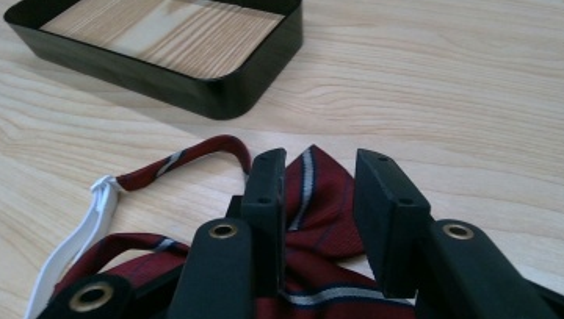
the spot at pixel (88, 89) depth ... 22.8 cm.
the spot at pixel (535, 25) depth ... 21.5 cm.
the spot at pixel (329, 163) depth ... 15.5 cm.
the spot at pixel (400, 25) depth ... 23.1 cm.
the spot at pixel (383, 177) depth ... 8.6 cm.
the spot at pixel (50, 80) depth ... 24.0 cm.
